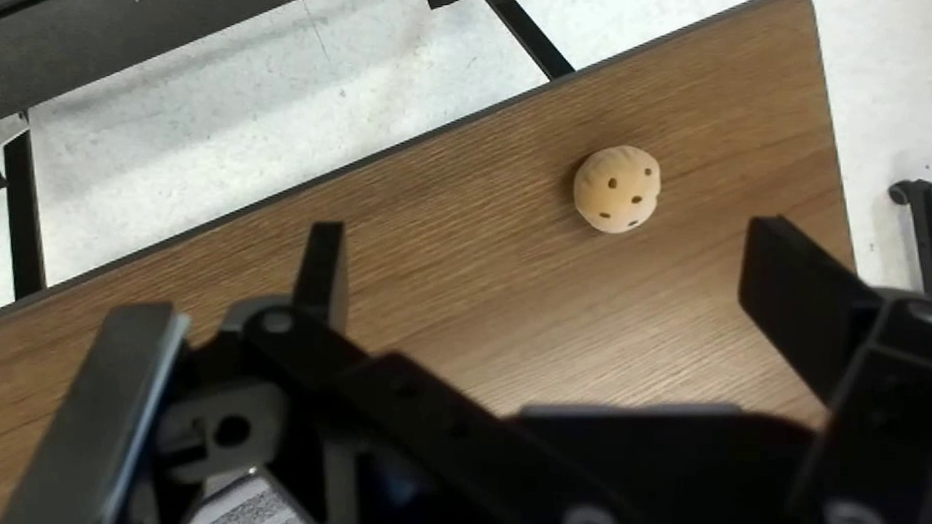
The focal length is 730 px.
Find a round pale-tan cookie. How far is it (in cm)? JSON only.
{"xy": [618, 176], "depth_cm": 41.0}
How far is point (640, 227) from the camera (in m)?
0.453
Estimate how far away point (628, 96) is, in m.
0.432
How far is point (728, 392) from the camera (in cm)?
50.2
